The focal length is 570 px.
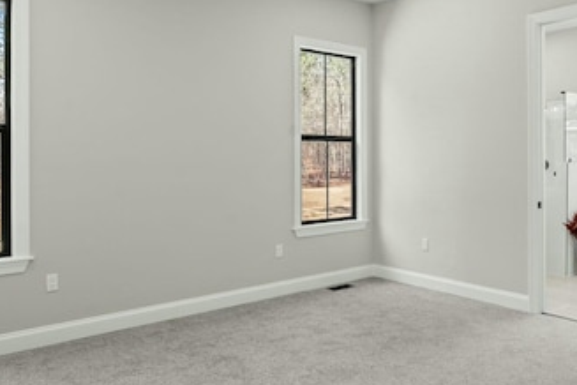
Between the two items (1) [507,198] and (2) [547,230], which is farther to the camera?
(2) [547,230]

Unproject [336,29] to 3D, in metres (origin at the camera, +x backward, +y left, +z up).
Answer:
(-5.49, -0.48, 1.61)

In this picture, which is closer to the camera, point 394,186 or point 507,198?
point 507,198

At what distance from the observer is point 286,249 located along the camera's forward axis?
524 cm

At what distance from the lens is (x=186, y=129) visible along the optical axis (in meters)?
4.60

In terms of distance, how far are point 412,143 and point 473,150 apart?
73 centimetres

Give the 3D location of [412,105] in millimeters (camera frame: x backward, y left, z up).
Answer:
(-5356, -1212, 852)

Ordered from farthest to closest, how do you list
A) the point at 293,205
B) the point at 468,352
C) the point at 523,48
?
the point at 293,205 → the point at 523,48 → the point at 468,352

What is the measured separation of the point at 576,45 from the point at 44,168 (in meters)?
5.38

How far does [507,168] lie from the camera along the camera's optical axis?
4523 millimetres

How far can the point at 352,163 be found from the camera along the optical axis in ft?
19.1

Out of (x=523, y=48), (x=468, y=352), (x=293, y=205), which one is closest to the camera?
(x=468, y=352)

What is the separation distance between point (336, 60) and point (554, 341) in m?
3.31

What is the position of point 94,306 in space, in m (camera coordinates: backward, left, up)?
(-4.25, 1.34, -0.79)

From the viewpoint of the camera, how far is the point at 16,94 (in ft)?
12.7

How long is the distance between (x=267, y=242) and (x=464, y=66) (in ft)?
7.71

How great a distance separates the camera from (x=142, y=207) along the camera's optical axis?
14.5 feet

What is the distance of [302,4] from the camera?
5.25m

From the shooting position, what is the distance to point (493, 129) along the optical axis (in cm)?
461

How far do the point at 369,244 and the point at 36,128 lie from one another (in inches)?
130

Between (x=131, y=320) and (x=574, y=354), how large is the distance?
3.09 metres

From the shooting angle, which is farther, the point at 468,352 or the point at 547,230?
the point at 547,230

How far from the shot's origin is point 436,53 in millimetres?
5067
